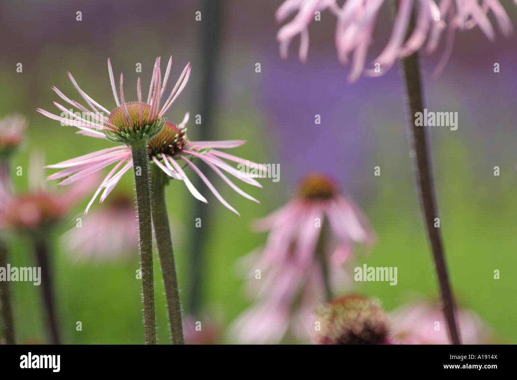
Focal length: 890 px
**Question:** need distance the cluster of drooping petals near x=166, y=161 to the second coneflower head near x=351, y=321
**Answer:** The distance is about 160 mm.

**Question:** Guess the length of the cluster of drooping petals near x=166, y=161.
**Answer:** close to 91 mm

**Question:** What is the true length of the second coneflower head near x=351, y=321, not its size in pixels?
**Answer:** I make the second coneflower head near x=351, y=321 about 39 mm.

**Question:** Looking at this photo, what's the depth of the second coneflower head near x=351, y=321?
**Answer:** 471 mm, roughly.

